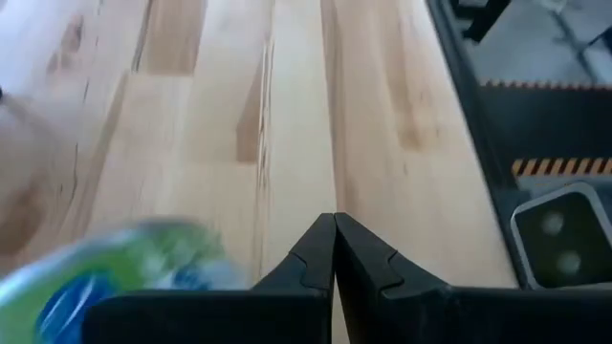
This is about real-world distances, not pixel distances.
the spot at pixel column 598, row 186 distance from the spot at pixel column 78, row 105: 262 millimetres
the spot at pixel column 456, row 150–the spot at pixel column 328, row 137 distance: 83 millimetres
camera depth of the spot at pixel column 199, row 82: 195 millimetres
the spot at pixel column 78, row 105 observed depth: 177 millimetres
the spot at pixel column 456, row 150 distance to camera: 196 millimetres
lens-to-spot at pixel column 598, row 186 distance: 129 millimetres
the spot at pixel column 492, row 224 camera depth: 175 millimetres
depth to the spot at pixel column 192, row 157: 170 millimetres
